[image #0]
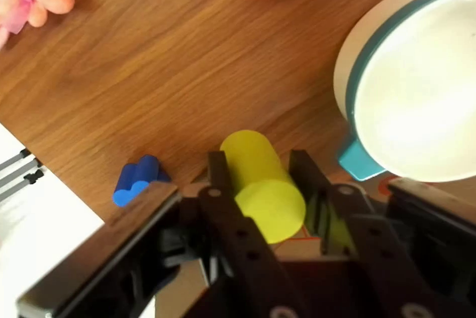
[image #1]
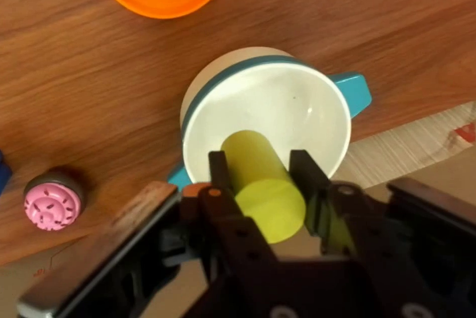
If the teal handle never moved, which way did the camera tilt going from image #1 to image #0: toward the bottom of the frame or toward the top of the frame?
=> toward the top of the frame
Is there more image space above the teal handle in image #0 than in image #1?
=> yes
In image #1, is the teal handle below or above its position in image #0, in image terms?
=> above
